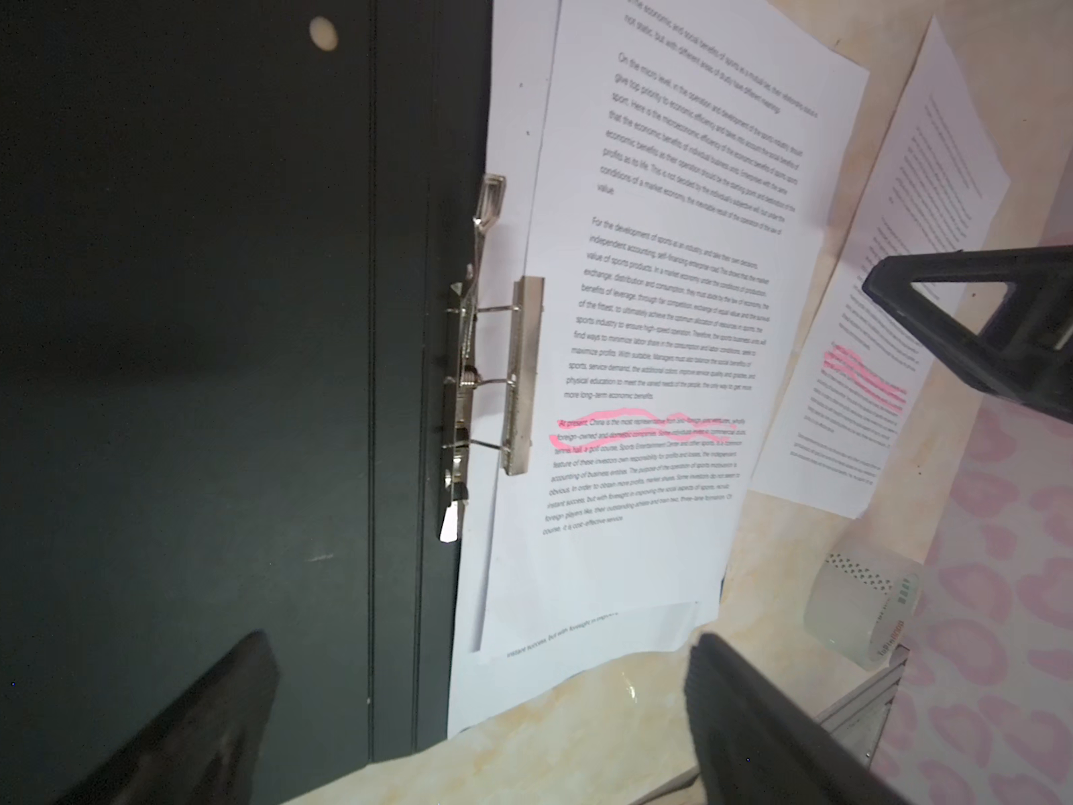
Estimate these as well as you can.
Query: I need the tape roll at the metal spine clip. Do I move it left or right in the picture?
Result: left
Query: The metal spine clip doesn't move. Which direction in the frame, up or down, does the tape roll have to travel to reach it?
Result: up
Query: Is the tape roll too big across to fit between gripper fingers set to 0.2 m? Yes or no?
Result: no
